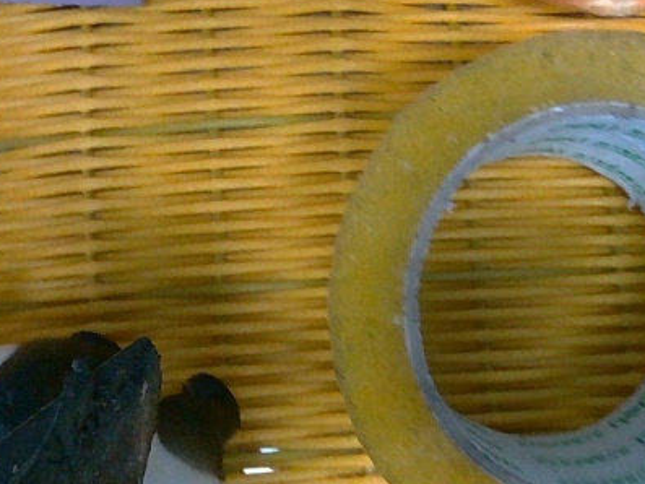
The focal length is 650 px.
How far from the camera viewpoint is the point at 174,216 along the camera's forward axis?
177 mm

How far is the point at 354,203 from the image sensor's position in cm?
12.5

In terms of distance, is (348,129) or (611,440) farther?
(348,129)

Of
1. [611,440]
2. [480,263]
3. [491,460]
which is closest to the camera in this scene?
[491,460]

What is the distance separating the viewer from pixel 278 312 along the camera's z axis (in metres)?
0.175

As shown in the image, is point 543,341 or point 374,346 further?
point 543,341

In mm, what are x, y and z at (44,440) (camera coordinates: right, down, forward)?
(-32, 23, 76)

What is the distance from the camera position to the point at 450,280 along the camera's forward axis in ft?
0.569

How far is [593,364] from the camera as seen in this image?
0.171 m

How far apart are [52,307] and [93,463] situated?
104 mm

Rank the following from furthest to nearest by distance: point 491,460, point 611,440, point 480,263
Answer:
point 480,263 → point 611,440 → point 491,460

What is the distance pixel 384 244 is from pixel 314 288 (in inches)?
2.09

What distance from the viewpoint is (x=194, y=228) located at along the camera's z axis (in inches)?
6.91

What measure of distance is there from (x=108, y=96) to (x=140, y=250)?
4.2 cm

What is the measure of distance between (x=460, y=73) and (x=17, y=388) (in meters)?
0.107

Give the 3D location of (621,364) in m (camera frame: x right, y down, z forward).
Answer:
(0.081, 0.033, 0.170)

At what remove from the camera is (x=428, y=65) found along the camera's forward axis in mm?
180

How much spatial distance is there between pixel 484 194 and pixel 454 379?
0.051m

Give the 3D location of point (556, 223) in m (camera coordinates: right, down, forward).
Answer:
(0.064, -0.005, 0.174)

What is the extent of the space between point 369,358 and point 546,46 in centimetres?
7.1

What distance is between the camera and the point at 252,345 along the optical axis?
0.568 ft

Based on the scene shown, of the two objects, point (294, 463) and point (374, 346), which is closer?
point (374, 346)

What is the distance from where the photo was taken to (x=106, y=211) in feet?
0.581
